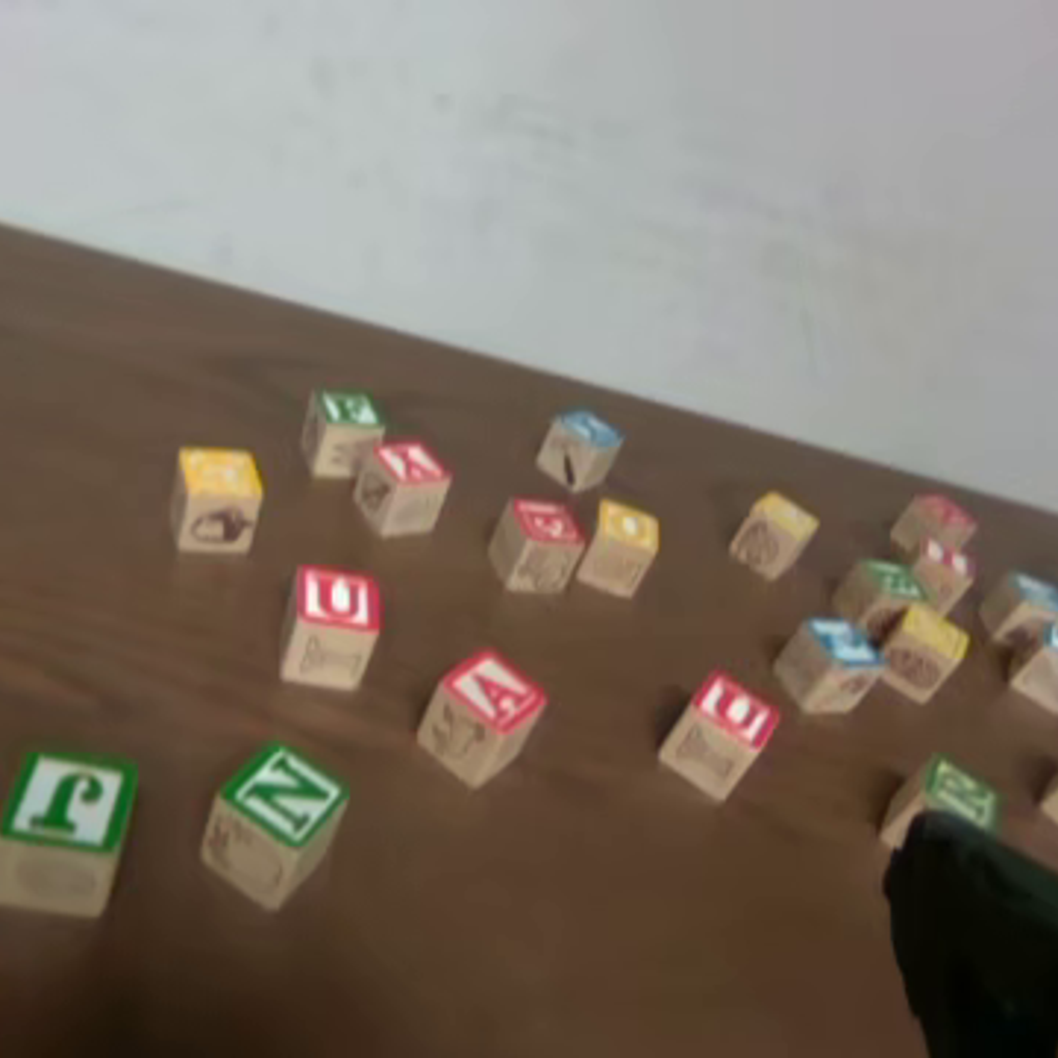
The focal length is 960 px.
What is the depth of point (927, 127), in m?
0.548
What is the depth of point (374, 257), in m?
0.586
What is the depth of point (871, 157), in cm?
55.7
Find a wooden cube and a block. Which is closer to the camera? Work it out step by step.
Wooden cube: pixel (489, 703), depth ≈ 32.6 cm
Block: pixel (280, 806), depth ≈ 26.8 cm
Compare the depths: 26.8 < 32.6
Answer: block
